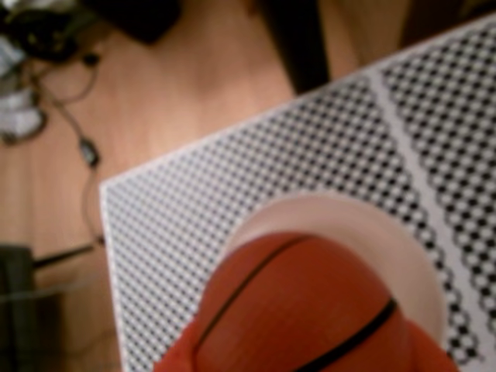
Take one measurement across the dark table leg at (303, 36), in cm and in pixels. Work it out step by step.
Actual span ≈ 2.9 cm
Edges: (277, 48), (320, 29)
Span in the image = √((320 - 277)² + (48 - 29)²) = 47 px
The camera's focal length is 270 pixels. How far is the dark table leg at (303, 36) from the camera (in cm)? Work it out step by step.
Depth = focal length · actual span / span in the image = 270 · 2.9 / 47 = 16.7 cm
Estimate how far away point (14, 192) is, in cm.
120.7
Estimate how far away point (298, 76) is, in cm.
20.2
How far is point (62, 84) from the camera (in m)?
1.162
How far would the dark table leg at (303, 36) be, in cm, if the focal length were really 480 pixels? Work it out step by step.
Depth = focal length · actual span / span in the image = 480 · 2.9 / 47 = 29.6 cm
